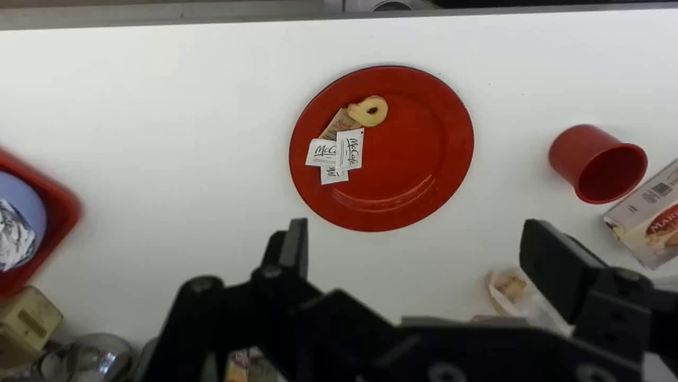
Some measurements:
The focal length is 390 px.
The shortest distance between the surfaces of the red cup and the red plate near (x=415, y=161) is 12.5 cm.
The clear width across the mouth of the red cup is 9.0 cm.
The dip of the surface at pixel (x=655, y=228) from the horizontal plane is 12 deg.
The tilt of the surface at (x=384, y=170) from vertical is 90 deg.
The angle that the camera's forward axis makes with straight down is 32 deg.
